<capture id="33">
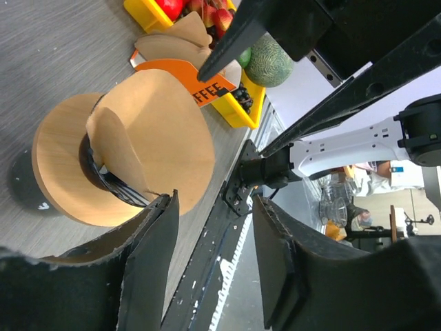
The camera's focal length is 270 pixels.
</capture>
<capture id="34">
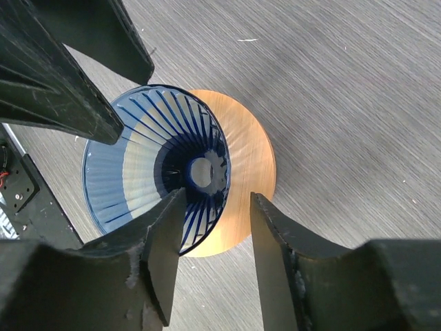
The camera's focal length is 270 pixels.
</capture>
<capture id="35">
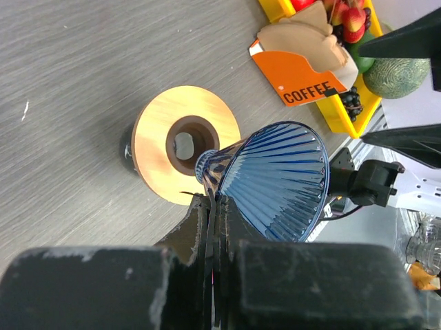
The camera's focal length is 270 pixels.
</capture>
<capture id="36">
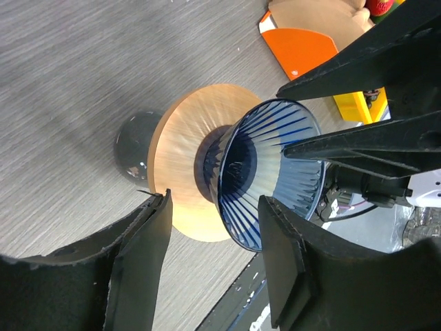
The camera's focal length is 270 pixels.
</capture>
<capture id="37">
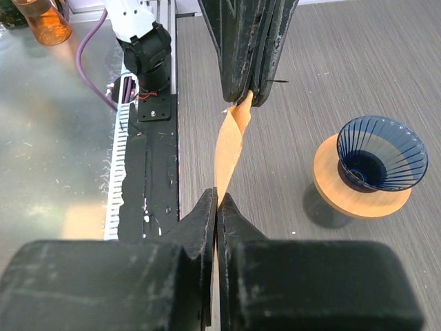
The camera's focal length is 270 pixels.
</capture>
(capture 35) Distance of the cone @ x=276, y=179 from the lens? around 0.186 metres
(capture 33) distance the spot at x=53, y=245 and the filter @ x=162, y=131 around 0.205 metres
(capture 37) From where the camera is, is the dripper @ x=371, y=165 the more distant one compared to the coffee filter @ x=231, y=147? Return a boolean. true
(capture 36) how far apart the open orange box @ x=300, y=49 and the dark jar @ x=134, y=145 around 0.262 metres
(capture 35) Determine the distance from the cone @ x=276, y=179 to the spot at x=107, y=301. around 0.165 metres
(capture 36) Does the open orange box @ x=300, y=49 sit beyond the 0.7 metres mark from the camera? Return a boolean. false
